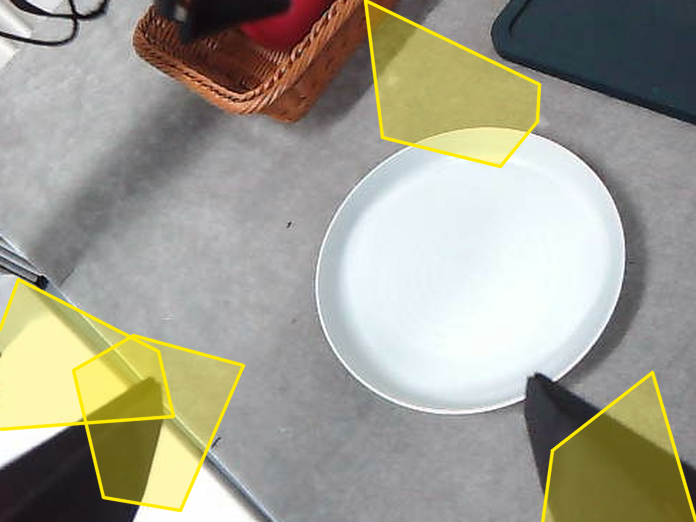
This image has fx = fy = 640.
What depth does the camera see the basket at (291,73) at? The camera is 45.4 cm from the basket at (291,73).
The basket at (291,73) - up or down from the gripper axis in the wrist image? Up from the camera's view.
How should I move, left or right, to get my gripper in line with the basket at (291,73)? Looks like left.
